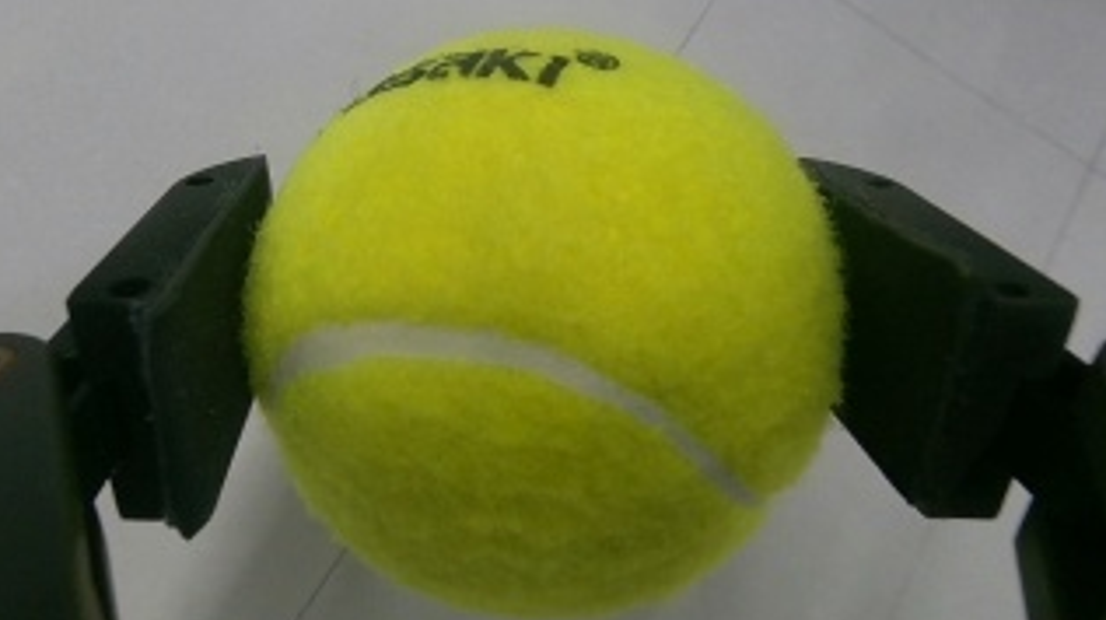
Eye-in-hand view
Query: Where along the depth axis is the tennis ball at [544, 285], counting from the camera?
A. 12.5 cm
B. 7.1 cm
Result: B. 7.1 cm
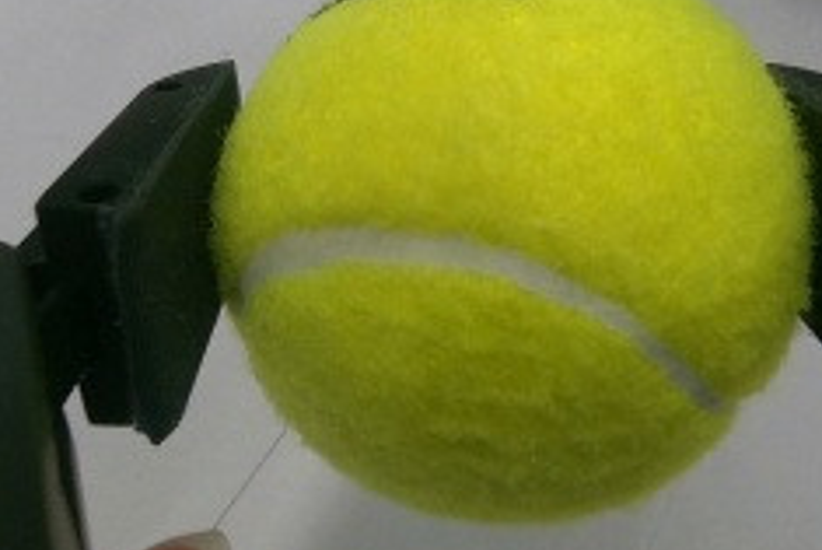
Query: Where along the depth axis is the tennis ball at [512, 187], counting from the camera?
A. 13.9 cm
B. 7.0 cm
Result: B. 7.0 cm
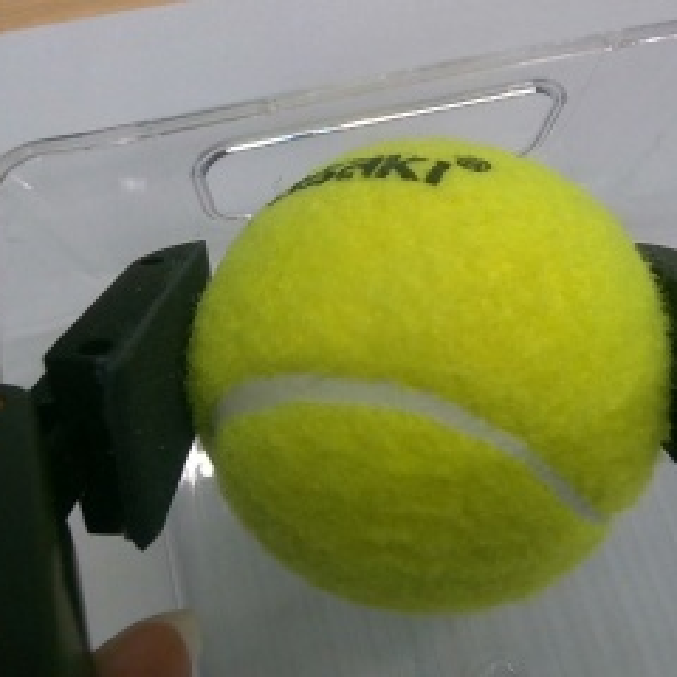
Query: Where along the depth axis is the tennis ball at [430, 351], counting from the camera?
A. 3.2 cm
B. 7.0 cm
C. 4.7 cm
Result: B. 7.0 cm
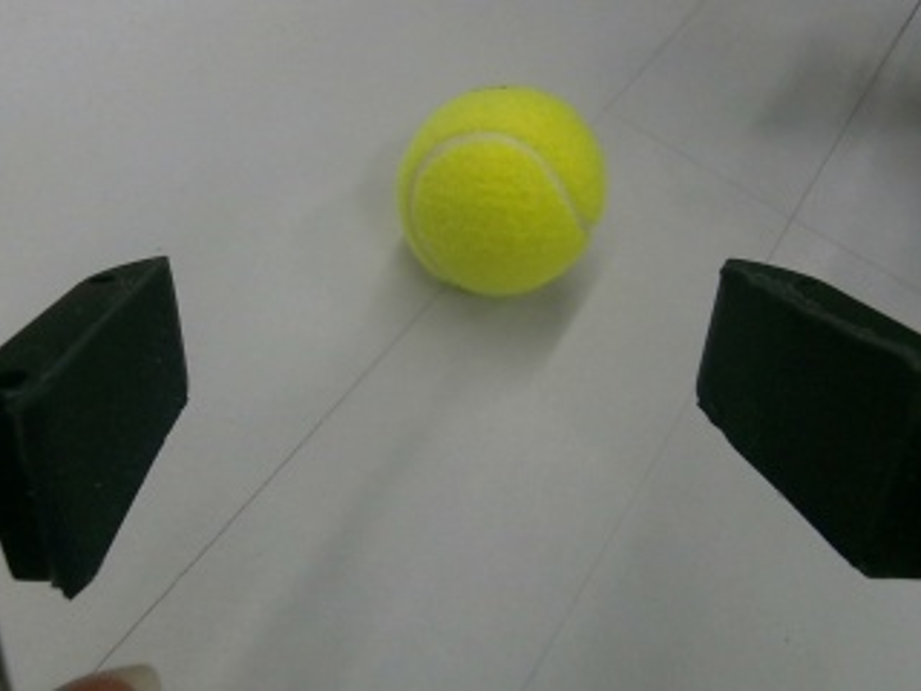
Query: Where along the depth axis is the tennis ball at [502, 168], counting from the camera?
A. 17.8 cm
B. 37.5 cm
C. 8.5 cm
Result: A. 17.8 cm
